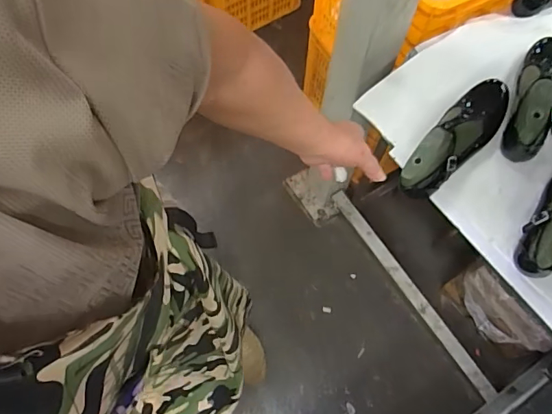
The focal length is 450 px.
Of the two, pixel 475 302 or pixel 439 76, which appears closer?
pixel 439 76

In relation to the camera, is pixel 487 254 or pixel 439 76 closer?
pixel 487 254

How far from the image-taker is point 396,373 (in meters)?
1.285

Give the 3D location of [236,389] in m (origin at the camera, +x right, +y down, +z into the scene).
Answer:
(-0.073, 0.340, 0.810)

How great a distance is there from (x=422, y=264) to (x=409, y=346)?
26.7 centimetres

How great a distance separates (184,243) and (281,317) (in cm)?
90.4

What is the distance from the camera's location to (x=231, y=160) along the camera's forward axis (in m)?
1.550

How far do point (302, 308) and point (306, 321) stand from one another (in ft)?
0.136

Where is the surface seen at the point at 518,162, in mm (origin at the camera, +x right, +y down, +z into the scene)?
(418, -74, 801)

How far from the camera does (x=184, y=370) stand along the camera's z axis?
2.534 ft

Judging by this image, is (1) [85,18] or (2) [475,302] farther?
(2) [475,302]

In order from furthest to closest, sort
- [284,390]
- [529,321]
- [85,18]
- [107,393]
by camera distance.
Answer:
[284,390], [529,321], [107,393], [85,18]

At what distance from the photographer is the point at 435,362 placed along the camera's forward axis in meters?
1.290

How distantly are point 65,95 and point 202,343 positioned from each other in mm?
652

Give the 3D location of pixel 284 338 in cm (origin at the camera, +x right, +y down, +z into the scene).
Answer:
(2.7, 40.2, 134.8)

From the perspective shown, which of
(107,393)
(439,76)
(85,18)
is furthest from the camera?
(439,76)

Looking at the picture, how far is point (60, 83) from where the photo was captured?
157 mm

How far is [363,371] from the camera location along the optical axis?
1295mm

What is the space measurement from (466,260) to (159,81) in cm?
131.0

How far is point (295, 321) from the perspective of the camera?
1.366 metres

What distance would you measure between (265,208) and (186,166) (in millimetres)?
301

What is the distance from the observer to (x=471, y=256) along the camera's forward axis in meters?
1.339

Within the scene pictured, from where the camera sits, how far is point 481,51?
2.869 feet
